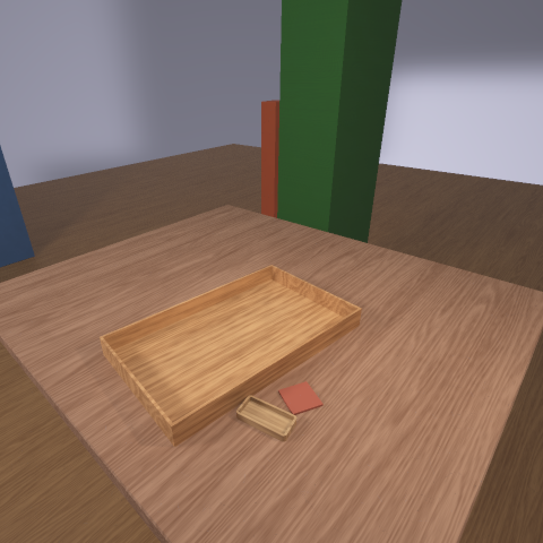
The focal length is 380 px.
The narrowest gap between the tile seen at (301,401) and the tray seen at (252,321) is 1.9 cm.
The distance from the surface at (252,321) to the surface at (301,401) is 20.8 cm.
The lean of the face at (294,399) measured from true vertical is 90°.
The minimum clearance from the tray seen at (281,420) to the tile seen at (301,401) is 0.6 cm.
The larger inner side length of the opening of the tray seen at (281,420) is 7.1 cm.
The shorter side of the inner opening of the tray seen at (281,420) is 3.2 cm.
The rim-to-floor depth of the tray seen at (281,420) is 0.8 cm.
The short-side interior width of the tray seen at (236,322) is 23.0 cm.
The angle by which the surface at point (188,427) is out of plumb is 0°.
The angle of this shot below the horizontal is 28°.
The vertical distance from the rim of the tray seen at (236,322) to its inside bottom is 3.4 cm.
